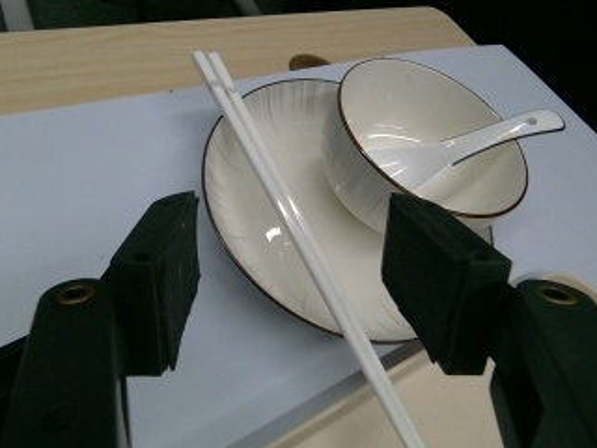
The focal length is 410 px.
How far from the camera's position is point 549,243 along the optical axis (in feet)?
1.054

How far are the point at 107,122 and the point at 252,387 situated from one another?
184 mm

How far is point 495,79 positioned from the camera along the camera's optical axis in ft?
1.408

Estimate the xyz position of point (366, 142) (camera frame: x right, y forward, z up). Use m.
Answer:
(0.043, 0.264, 0.052)

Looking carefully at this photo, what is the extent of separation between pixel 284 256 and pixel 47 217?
12.9 cm

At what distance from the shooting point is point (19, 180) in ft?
0.683

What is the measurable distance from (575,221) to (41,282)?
1.265 feet

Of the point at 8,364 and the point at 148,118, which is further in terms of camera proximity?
the point at 148,118

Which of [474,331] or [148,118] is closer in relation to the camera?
[474,331]

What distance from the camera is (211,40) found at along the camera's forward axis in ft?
1.174

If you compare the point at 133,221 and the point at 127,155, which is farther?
the point at 127,155

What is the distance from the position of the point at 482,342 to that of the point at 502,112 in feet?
1.236

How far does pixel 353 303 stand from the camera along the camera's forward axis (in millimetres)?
228

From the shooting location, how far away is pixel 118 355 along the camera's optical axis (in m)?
0.061

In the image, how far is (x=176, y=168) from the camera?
9.75 inches

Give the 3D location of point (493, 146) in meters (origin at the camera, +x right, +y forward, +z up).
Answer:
(0.112, 0.243, 0.045)

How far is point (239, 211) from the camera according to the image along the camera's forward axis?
0.231 meters

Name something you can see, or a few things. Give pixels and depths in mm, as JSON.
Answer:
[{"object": "chopsticks", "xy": [291, 224], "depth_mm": 205}]
